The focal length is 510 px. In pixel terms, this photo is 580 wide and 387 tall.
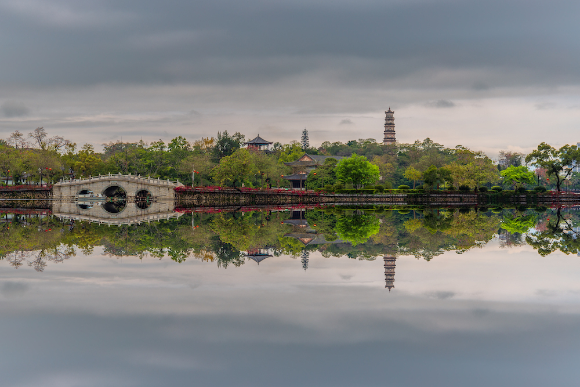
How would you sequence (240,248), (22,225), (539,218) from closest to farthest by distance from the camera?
(240,248) < (22,225) < (539,218)

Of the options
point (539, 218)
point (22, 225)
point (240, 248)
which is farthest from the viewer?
point (539, 218)

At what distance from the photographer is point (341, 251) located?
1883 centimetres

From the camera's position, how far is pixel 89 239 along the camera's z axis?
21734 millimetres

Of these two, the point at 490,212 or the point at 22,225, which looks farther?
the point at 490,212

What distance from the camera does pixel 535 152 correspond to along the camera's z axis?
64.4 m

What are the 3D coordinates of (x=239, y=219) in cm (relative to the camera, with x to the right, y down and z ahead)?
(-337, 175, 3441)

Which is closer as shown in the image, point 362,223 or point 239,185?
point 362,223

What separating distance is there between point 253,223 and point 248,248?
13131mm

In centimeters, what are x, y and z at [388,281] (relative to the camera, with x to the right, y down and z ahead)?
(254, 225, 1313)

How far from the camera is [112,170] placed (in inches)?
2662

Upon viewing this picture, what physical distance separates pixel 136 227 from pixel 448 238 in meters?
16.3

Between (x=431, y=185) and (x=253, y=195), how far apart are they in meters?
21.2

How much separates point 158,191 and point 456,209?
29.7 meters

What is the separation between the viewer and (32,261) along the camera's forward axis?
16.2 metres

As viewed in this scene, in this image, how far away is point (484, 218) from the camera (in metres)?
36.6

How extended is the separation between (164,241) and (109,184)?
32.9 metres

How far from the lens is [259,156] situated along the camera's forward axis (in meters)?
74.6

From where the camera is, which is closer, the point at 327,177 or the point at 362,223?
the point at 362,223

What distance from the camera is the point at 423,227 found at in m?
28.4

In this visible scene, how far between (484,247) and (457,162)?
58.4 metres

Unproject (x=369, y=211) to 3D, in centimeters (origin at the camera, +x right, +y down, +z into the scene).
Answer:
(671, 151, 4303)

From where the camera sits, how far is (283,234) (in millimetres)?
26469
